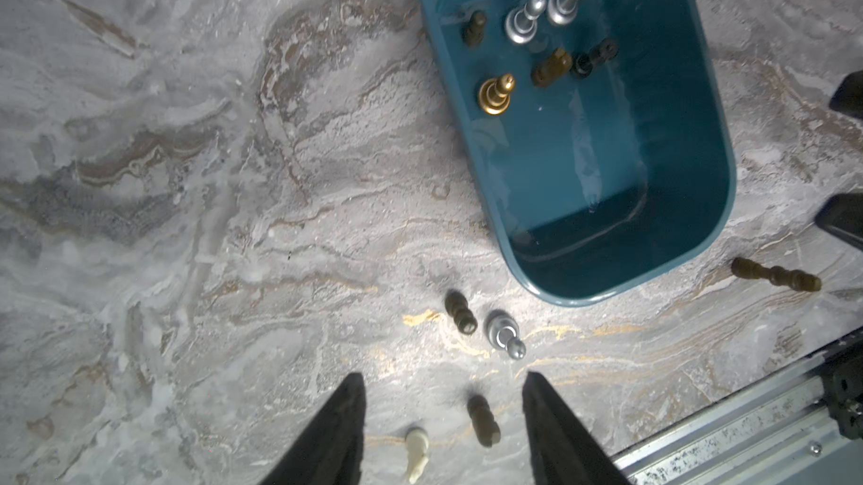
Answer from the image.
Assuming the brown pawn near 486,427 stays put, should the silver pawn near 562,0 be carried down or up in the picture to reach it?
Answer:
down
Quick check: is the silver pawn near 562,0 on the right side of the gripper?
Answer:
yes
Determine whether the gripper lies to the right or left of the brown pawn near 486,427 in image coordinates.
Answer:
left
